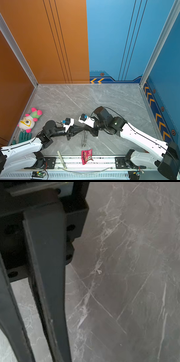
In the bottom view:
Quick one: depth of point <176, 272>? 34.9 cm.
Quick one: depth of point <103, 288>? 32.9 cm.
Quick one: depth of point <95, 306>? 31.7 cm.
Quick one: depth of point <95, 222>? 38.1 cm.
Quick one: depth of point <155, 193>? 41.5 cm.
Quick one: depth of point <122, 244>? 36.4 cm.
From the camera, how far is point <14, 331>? 9.1 cm.
